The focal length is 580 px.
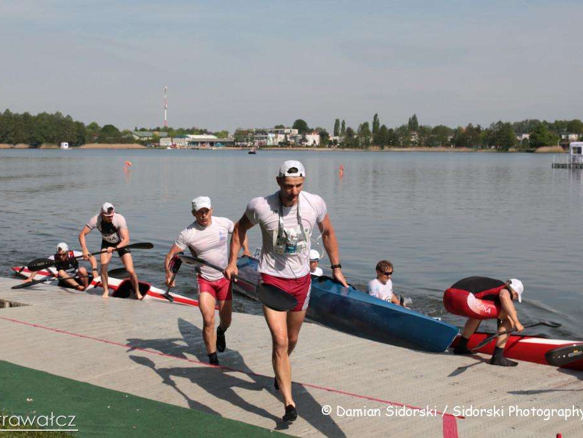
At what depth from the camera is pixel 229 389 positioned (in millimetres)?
5914

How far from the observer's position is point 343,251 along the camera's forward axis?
20126 millimetres

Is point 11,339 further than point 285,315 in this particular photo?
Yes

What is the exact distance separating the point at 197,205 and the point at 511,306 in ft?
13.2

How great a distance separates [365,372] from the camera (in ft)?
21.5

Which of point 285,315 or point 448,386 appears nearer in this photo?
point 285,315

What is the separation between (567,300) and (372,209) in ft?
62.5

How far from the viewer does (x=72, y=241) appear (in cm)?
2203

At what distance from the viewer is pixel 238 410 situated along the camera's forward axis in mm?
5363

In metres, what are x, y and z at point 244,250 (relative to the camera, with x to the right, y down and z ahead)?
(-0.78, 0.52, 9.73)

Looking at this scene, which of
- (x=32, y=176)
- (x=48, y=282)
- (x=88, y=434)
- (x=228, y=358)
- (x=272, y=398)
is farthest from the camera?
(x=32, y=176)

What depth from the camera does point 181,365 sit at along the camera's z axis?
664cm

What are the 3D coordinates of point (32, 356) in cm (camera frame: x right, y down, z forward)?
(-303, 161, 682)

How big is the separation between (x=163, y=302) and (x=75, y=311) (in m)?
2.20

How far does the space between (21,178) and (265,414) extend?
189 ft

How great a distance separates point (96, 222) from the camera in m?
11.2

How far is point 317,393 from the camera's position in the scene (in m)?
5.79

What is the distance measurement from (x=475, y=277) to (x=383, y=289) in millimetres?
2105

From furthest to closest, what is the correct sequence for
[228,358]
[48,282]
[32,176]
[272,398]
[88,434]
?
[32,176] → [48,282] → [228,358] → [272,398] → [88,434]

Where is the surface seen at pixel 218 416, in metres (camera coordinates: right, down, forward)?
(-0.64, 1.74, 5.15)

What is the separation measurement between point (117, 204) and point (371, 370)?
30699 millimetres

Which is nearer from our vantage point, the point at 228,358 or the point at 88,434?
the point at 88,434

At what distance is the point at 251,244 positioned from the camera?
21093mm
